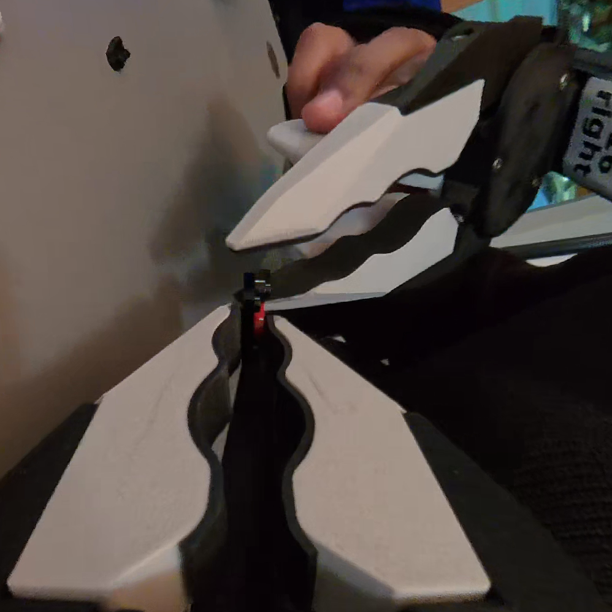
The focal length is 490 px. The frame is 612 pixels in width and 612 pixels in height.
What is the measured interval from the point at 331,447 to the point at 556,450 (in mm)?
174

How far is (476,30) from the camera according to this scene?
0.564ft

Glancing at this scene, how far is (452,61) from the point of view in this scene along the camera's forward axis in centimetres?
16.5

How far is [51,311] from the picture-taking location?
0.470ft

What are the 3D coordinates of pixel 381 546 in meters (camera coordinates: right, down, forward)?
(0.010, 0.035, 0.068)

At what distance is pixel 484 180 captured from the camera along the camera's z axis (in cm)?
20.6

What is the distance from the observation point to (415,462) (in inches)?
3.27

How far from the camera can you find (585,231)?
3.241m

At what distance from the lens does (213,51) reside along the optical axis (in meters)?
0.348

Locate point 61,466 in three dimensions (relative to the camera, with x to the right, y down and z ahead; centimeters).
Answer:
(-4.1, 2.7, 7.6)

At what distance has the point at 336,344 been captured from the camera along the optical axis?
1.171ft

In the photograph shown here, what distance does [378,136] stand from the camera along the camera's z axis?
158 millimetres

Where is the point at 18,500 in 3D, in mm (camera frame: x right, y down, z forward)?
(-44, 30, 69)
